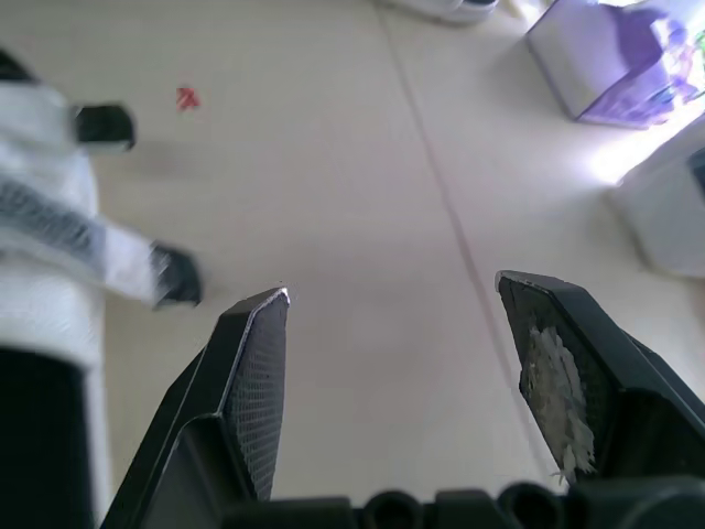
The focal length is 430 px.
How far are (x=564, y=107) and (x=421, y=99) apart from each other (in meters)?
0.18

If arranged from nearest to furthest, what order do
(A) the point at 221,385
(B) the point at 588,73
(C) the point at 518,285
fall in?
(A) the point at 221,385, (C) the point at 518,285, (B) the point at 588,73

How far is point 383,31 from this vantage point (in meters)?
0.33

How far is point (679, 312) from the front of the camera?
35.6 cm

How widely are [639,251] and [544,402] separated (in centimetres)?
36.1

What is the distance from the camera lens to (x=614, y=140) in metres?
0.43

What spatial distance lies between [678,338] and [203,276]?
0.37 m

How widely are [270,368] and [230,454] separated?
0.02 m

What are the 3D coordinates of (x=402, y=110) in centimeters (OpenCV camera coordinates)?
(3.5, -11.5, 30.5)

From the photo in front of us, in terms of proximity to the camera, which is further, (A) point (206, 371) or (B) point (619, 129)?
(B) point (619, 129)

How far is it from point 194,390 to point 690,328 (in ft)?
1.39

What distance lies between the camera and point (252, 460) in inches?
2.80

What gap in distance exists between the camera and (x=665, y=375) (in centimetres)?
6.2

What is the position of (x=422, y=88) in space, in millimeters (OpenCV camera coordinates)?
(53, -140, 325)

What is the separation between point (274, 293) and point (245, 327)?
0.074ft

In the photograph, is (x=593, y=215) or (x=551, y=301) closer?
(x=551, y=301)

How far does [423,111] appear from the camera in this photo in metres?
0.32

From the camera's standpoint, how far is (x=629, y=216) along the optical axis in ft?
1.20

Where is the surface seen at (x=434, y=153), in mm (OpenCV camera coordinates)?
(57, -83, 301)

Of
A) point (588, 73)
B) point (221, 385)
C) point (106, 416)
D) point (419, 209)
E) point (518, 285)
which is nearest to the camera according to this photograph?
point (221, 385)

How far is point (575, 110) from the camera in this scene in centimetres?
39.2

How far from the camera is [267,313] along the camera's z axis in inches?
3.42

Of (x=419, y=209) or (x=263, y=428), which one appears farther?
(x=419, y=209)
